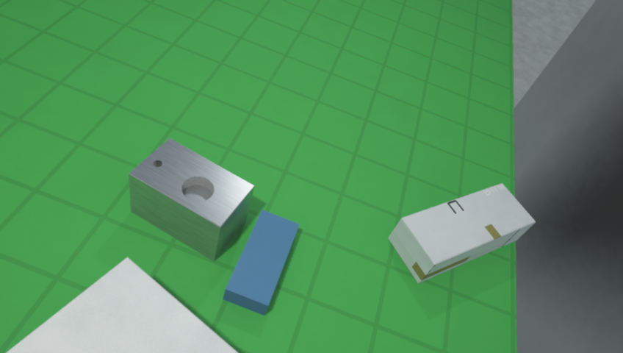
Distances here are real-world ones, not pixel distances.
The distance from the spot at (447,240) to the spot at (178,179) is 21.8cm.
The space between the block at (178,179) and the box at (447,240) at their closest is 12.4cm.
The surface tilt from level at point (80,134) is 0 degrees.
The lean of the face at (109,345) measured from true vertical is 90 degrees.
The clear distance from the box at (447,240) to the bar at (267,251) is 8.3cm.
